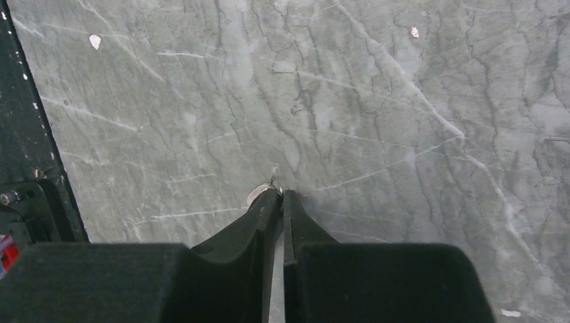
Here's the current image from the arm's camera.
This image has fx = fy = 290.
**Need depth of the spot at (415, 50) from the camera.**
4.6 in.

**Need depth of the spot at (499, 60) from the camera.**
4.2 in.

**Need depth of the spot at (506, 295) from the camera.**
5.0 in.

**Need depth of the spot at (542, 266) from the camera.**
4.7 in.

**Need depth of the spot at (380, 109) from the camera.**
5.0 in.

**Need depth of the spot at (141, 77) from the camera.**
6.8 in.

